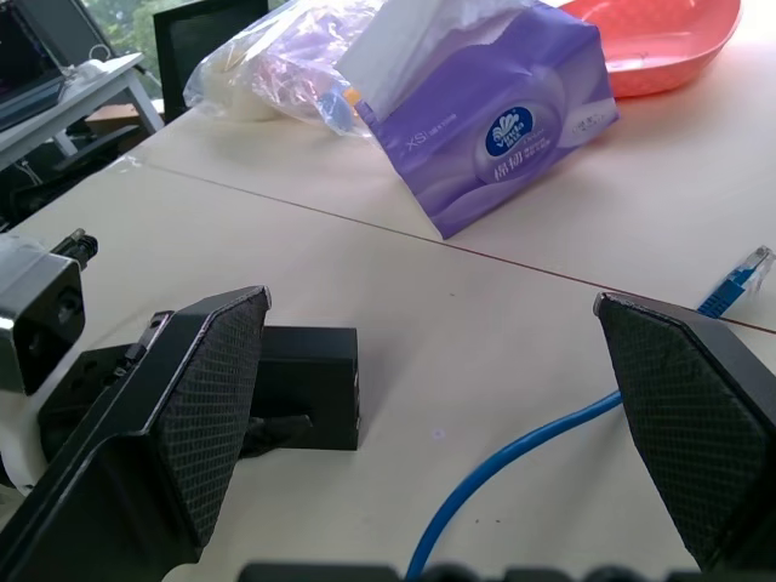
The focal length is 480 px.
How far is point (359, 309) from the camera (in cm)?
27.2
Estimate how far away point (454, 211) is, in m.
0.282
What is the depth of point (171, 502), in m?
0.062
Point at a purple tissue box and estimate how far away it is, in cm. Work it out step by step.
Position in the image: (505, 108)
Endpoints: (400, 173), (598, 34)
Apparent size = sqrt((598 - 400)^2 + (173 - 34)^2) = 242 px
Real size ≈ 12.6 cm
Depth = focal length * real size / apparent size = 480 * 12.6 / 242 = 25.0 cm
